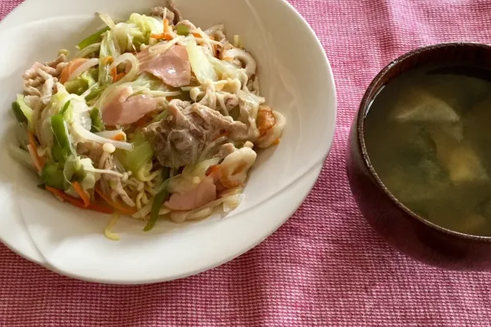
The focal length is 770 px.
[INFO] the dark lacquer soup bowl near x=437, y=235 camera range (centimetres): 35
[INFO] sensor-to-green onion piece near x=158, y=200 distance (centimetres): 42
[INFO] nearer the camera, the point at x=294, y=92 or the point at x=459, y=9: point at x=294, y=92
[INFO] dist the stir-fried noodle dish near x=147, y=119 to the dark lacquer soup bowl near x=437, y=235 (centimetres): 18
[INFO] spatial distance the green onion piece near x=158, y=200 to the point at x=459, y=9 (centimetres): 25
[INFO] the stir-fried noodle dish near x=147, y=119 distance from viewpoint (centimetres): 44
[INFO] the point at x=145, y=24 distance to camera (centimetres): 47
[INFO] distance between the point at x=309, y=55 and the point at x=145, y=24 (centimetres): 10
